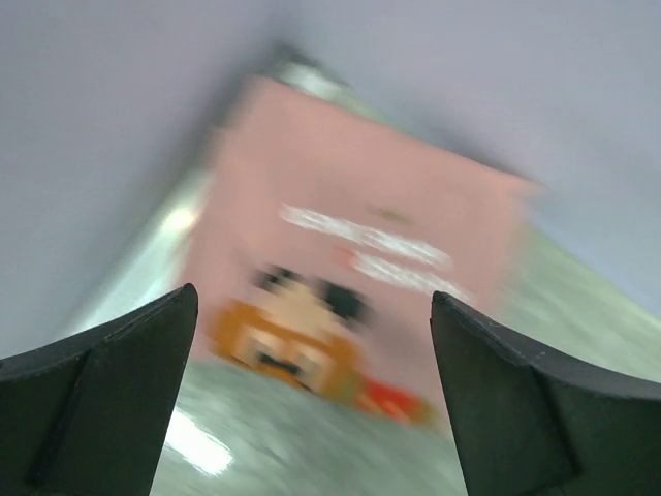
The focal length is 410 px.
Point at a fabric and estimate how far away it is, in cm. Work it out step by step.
Position in the image: (338, 219)
Opposite edges: (206, 208), (493, 304)
Size in the image = sqrt((493 - 206)^2 + (304 - 208)^2) = 303 px
Real size ≈ 24.7 cm
Depth = focal length * real size / size in the image = 410 * 24.7 / 303 = 33.4 cm
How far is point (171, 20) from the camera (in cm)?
20.2
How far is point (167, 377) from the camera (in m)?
0.12
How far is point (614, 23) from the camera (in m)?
0.18
